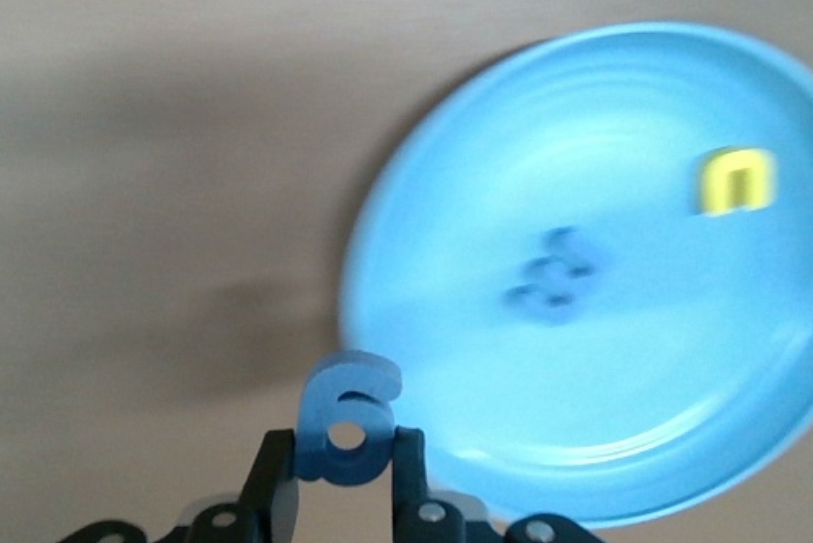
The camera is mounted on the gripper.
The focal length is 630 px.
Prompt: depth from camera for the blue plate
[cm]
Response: 24.9 centimeters

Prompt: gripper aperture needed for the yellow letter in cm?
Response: 2.8 centimeters

